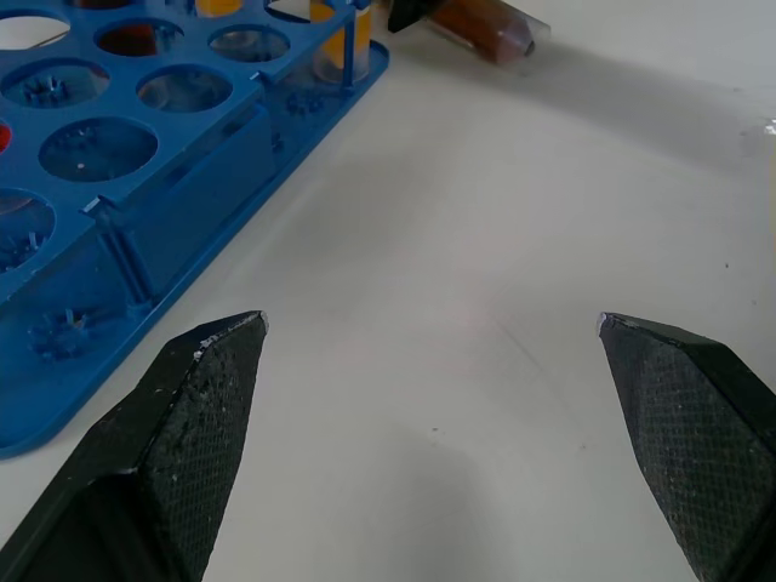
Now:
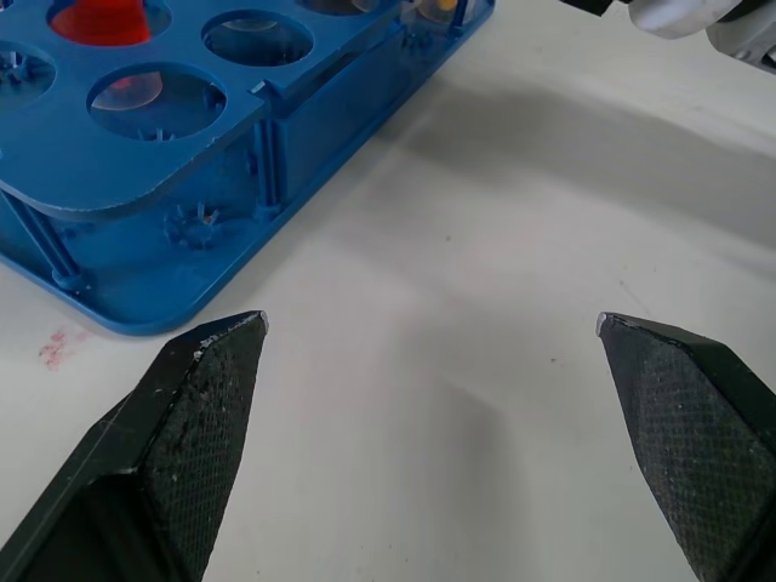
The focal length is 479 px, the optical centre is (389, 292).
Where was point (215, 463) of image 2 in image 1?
on the gripper
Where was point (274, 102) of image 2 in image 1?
[113, 215]
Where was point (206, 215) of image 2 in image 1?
[76, 319]
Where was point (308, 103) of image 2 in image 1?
[159, 205]
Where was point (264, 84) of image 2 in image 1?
[99, 200]
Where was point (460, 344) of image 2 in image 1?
[333, 428]
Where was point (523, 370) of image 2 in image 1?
[397, 448]
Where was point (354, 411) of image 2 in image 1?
hidden
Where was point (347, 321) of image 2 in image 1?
hidden
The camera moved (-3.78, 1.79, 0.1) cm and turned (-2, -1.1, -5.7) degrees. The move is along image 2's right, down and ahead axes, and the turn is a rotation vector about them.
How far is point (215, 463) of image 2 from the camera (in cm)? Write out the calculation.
Same point in image 1: it moves with the camera, so can't triangulate
Depth by eye ≈ 7.3 cm
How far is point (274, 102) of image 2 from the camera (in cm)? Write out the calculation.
Same point in image 1: (113, 215)
Lens distortion: small
Corrected for the turn = (113, 215) rotated by (2, 1.1, 5.7) degrees = (133, 172)
Shift in x = 133 - 274 = -141 px
Pixels from centre = 133 - 389 = -256 px
Depth = (focal length * move right - pixels from centre * move ahead) / shift = (479 * (-3.78) - (-256) * 0.1) / (-141) = (-1810.62 - (-25.6)) / (-141) = -1785.02 / (-141) = 12.7 cm
